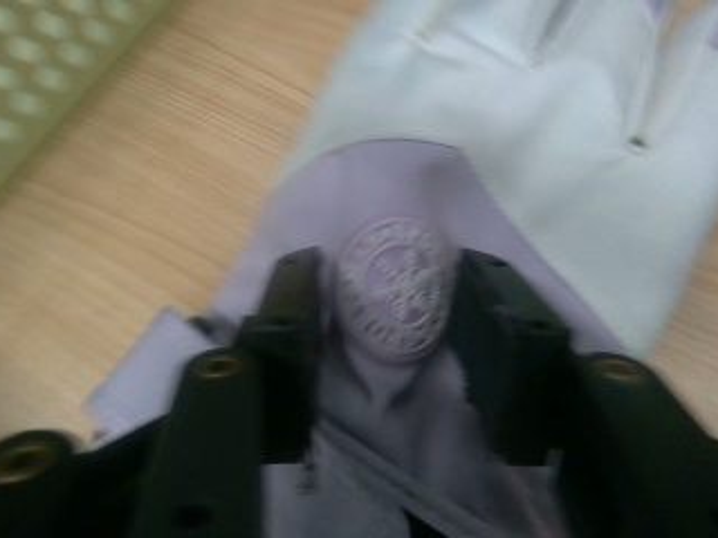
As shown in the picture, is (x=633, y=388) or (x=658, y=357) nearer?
(x=633, y=388)

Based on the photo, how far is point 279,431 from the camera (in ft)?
0.249

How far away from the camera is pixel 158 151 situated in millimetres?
209

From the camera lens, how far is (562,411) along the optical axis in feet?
0.238

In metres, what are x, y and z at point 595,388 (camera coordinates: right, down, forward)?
(0.030, 0.015, 0.063)

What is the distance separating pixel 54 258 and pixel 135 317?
47 millimetres

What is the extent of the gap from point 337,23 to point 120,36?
0.333 ft

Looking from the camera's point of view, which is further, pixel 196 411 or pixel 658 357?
pixel 658 357

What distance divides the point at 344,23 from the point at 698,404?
0.207 m

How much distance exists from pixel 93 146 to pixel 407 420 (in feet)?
0.630

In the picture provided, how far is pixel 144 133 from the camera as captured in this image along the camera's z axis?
0.700 ft

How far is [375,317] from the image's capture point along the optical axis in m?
0.100

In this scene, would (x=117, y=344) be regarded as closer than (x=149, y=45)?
Yes

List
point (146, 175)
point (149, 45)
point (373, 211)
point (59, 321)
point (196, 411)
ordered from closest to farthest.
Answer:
point (196, 411) → point (373, 211) → point (59, 321) → point (146, 175) → point (149, 45)

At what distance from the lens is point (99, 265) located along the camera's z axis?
0.189 m

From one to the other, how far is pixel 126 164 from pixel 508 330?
7.48 inches

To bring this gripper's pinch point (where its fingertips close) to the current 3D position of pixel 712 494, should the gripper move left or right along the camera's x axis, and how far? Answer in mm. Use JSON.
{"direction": "right", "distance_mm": 29}

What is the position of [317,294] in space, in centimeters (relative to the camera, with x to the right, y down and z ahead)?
(-0.8, 0.5, 9.5)

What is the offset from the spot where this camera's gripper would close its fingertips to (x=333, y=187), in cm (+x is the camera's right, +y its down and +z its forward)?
(-1.1, -2.7, 0.7)

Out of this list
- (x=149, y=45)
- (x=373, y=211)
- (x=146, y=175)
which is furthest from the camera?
(x=149, y=45)

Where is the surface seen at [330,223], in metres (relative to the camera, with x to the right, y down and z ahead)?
(-0.007, -0.011, 0.117)

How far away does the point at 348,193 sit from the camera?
117 millimetres

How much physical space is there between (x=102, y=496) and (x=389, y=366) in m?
0.057

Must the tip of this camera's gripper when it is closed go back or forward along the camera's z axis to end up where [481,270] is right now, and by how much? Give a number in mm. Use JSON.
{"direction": "back", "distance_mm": 20}

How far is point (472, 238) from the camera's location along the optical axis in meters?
0.112

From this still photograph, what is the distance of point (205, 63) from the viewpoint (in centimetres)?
22.6

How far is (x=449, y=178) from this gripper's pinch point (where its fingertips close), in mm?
33
